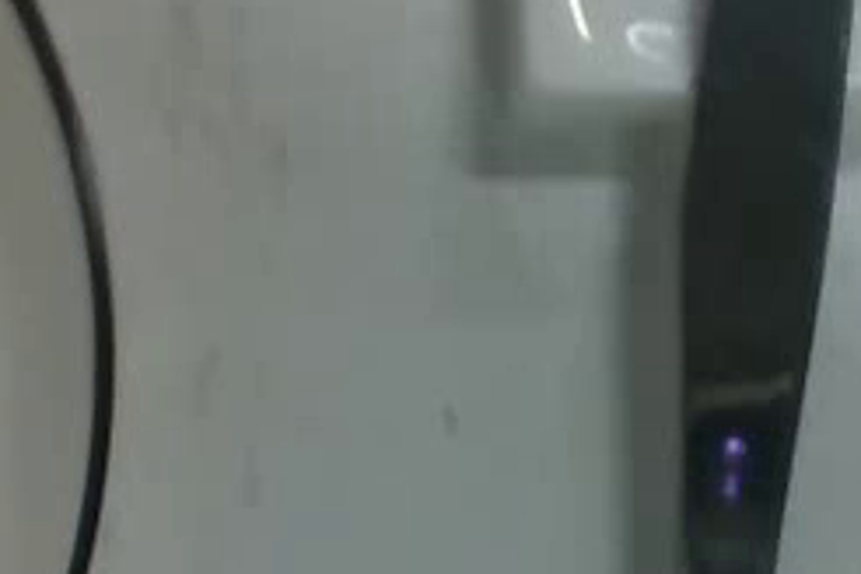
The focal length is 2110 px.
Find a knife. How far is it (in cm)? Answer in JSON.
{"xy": [778, 12], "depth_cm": 23.7}
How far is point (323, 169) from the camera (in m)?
0.25
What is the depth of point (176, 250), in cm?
25.0
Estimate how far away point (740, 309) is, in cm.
24.2
